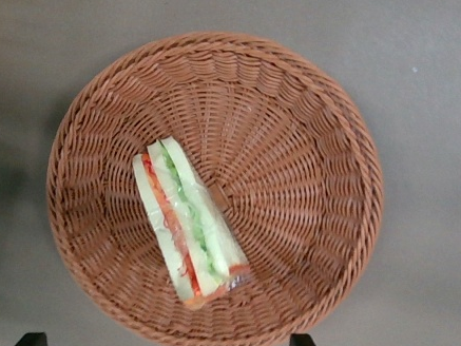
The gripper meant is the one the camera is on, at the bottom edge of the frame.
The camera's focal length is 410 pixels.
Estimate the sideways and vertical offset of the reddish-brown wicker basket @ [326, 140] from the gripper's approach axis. The gripper should go 12.1cm right and 7.8cm up.
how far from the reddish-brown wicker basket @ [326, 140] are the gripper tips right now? That's about 25.1cm.
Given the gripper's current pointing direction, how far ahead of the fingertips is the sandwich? 16.6cm or so.
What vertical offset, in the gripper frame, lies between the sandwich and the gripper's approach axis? A correction of 1.5cm up.
